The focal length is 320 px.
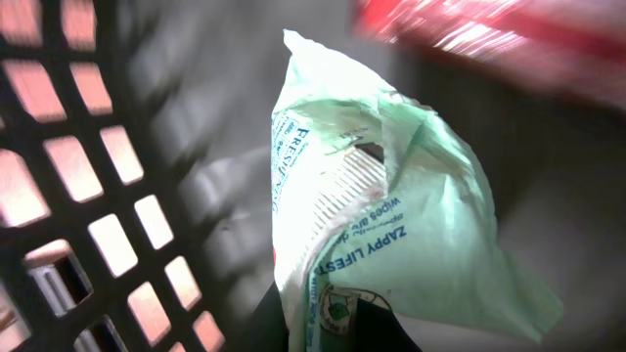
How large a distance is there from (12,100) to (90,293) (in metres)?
0.079

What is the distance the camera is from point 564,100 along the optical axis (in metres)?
0.126

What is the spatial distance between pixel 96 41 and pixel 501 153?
0.192 metres

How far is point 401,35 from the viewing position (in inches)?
5.18

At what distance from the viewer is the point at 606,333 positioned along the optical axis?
14.3 cm

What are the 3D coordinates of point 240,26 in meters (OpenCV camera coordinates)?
(-0.035, -0.070, 0.148)

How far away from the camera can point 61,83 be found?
13.4cm

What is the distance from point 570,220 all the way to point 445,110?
72 millimetres

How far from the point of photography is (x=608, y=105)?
0.398 feet

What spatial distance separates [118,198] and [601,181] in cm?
20.9

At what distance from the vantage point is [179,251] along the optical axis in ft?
0.544

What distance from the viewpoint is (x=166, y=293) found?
0.154 meters

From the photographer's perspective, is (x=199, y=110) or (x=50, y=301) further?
(x=199, y=110)

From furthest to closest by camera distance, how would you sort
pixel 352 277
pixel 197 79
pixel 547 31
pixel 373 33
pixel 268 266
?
pixel 268 266, pixel 197 79, pixel 373 33, pixel 547 31, pixel 352 277

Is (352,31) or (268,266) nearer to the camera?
(352,31)

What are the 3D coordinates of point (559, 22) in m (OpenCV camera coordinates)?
(0.085, -0.054, 0.110)

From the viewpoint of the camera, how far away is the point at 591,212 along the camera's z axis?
0.438ft

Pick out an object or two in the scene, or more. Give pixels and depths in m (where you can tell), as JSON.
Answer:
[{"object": "basket", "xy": [88, 196], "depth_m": 0.133}, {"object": "pale green bag", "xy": [392, 225]}]
